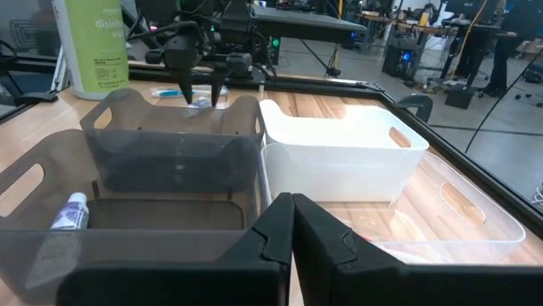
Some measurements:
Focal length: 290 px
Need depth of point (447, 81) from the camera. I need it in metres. 4.467 metres.
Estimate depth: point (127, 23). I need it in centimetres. 64.9 centimetres.
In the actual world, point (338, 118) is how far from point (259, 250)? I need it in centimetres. 59.6 centimetres.
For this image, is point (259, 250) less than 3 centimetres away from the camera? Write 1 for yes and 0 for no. 0
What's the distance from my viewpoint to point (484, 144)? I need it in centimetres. 309.6 centimetres.
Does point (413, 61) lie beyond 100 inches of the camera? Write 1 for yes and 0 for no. 1
